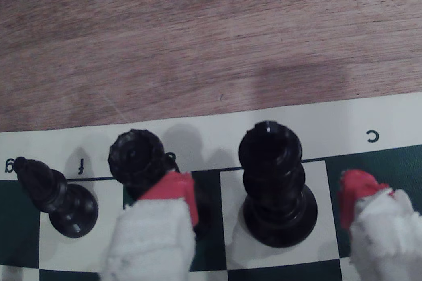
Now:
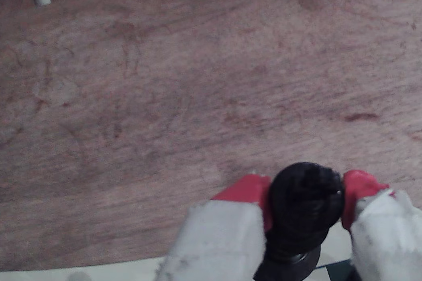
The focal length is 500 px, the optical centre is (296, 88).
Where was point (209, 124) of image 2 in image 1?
out of view
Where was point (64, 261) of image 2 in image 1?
[161, 109]
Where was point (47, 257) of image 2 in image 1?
[135, 104]
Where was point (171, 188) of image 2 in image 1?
[319, 19]
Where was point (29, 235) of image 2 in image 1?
[112, 76]
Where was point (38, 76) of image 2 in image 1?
out of view
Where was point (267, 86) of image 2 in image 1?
out of view
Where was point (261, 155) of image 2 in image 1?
out of view
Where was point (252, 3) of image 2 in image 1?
out of view
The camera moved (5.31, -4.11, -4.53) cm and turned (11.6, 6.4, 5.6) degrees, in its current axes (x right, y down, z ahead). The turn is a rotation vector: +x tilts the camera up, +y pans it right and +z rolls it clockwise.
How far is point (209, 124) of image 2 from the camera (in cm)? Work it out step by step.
Same point in image 1: out of view, so can't triangulate
Depth by eye: about 29.1 cm
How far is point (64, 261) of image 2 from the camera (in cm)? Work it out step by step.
Same point in image 1: (161, 109)
Lens distortion: too large to triangulate
Depth by eye: about 22.3 cm
